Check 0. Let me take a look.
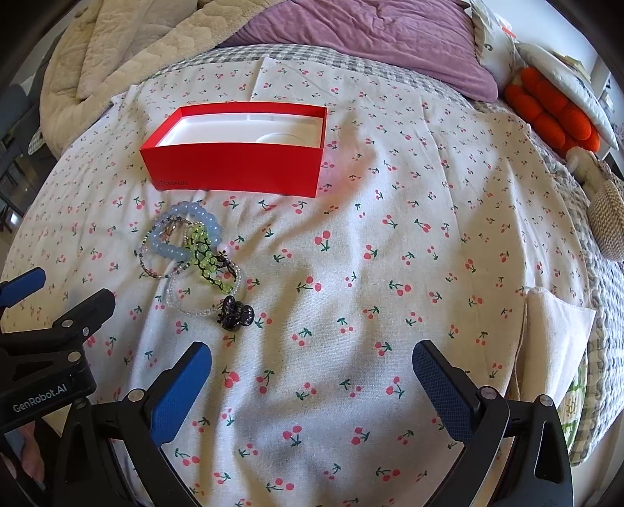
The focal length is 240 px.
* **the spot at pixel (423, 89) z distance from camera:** 0.33m.
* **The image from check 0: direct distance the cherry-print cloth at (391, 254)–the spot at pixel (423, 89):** 0.40m.
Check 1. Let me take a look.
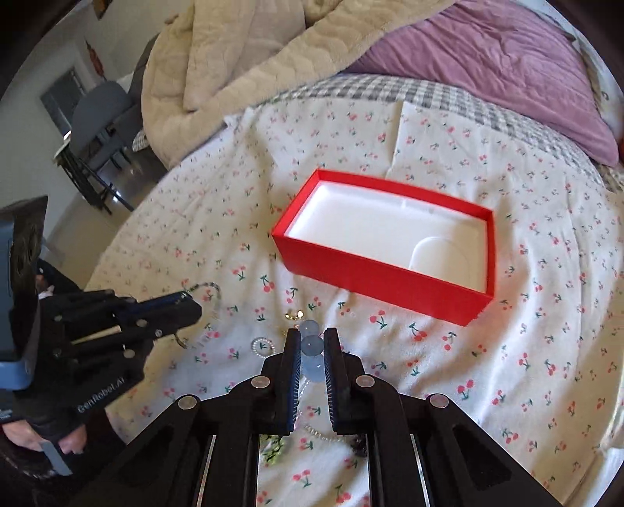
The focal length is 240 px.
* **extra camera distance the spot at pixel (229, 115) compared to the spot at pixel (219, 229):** 0.15m.
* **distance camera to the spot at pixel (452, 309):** 0.16m.
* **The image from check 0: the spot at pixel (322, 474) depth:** 0.12m.
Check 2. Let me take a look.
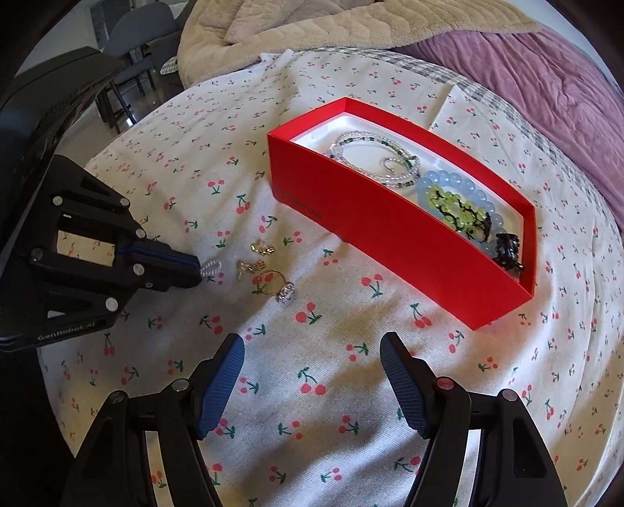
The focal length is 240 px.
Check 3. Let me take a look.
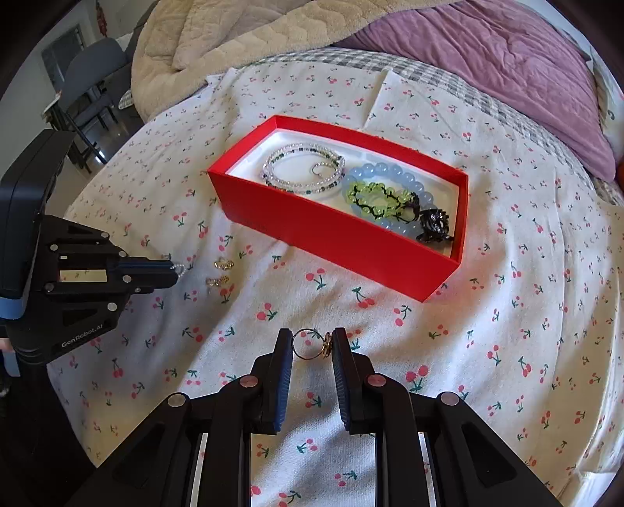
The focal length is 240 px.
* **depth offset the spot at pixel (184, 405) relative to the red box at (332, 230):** -0.08m.
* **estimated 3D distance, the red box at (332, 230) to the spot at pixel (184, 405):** 0.12m.
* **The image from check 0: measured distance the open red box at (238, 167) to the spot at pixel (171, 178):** 0.08m.
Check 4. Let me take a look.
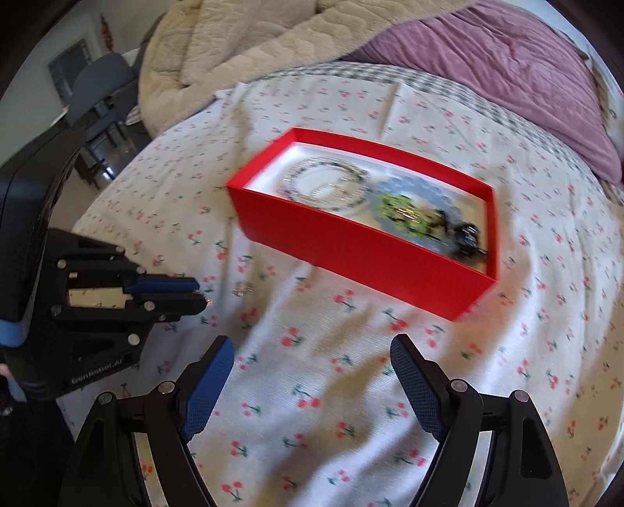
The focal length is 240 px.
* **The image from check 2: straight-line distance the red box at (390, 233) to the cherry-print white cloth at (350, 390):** 0.09m.
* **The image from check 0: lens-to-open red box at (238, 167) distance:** 0.19m.
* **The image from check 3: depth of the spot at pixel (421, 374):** 0.13m.
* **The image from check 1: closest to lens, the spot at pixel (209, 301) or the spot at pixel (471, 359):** The spot at pixel (471, 359).
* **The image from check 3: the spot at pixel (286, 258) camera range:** 0.18m.
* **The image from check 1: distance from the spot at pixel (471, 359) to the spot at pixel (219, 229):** 0.31m.
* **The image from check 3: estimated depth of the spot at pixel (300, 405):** 0.14m.
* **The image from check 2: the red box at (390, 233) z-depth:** 0.13m.
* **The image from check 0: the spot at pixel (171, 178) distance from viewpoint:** 0.20m.
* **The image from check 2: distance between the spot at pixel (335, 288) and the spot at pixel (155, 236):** 0.14m.
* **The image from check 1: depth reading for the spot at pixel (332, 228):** 0.21m.
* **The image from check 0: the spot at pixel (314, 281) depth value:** 0.18m.
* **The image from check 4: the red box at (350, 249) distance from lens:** 0.14m.
